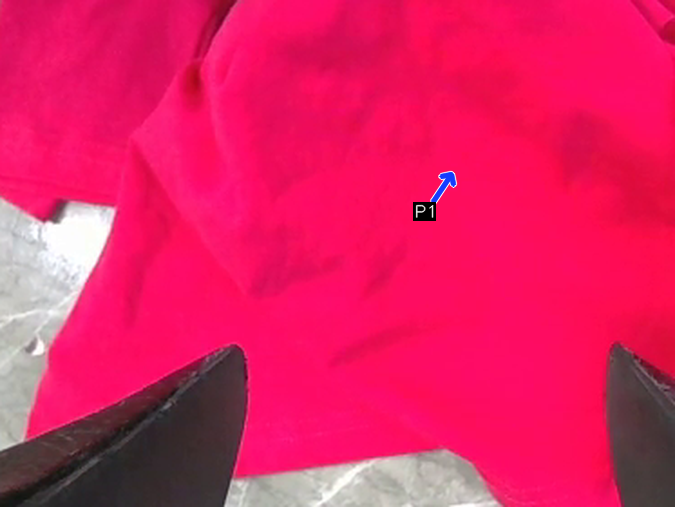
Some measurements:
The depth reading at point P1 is 252 mm.
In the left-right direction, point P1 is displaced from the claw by 6 mm to the right.
